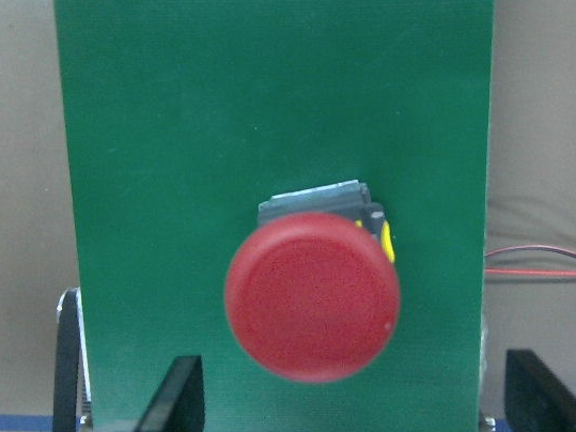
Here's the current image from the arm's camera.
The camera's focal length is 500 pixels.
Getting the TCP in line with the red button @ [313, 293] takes 1.2 cm left and 2.9 cm up.
